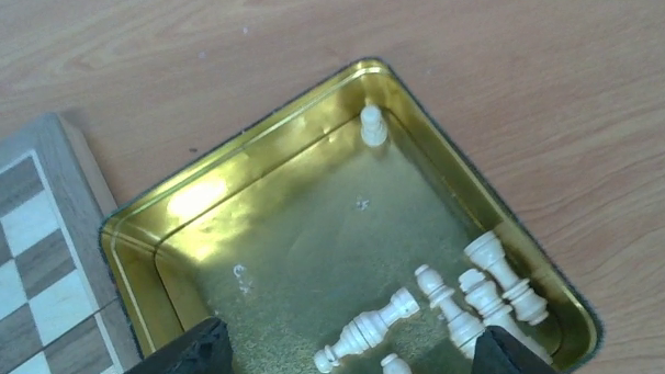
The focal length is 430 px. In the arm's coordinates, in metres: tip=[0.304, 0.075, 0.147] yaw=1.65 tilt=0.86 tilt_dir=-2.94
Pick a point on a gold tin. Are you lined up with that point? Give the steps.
Gold tin: at (241, 140)
Spot straight below the gripper: (395, 351)
Offset right in the image ≈ -0.071 m
Offset up in the image ≈ 0.100 m
Image right, in the arm's axes = (cos(yaw), sin(yaw)) = (cos(1.65), sin(1.65)) = (-0.079, 0.997)
Image up, in the arm's axes = (-sin(yaw), cos(yaw)) = (-0.997, -0.079)
Move = offset right * image right + offset up * image up = -0.071 * (-0.079, 0.997) + 0.100 * (-0.997, -0.079) = (-0.094, -0.079) m
Target = tip + move = (0.304, 0.075) + (-0.094, -0.079) = (0.210, -0.004) m
Length of the move = sqrt((-0.094)^2 + (-0.079)^2) = 0.123 m
Lined up (within 0.02 m)? 0.123 >= 0.02, so no
